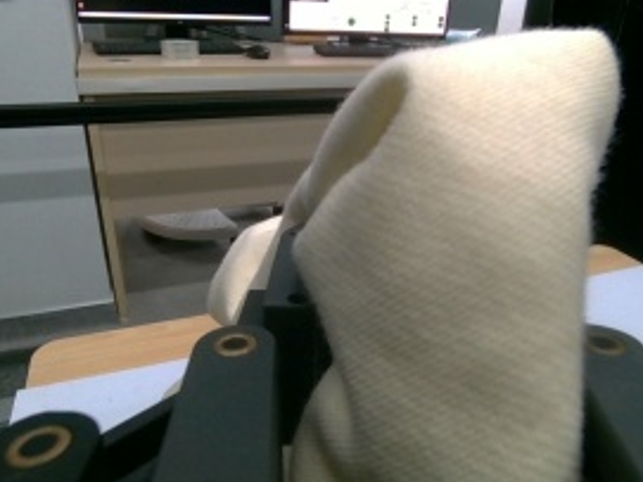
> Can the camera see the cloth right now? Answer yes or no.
Yes.
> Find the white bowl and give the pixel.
Not visible.
